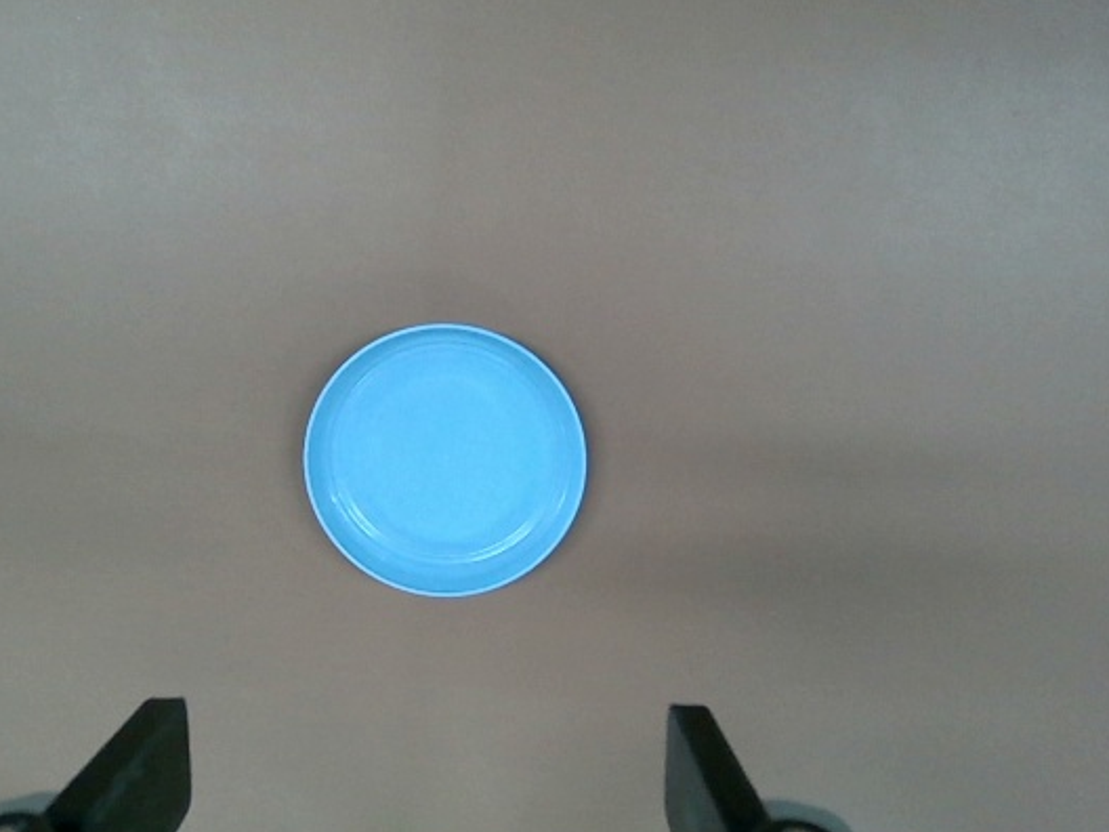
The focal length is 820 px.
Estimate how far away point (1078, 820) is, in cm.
64.6
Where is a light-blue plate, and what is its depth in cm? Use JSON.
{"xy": [444, 435], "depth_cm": 58.6}
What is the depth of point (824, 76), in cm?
53.6
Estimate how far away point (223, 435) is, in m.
0.596
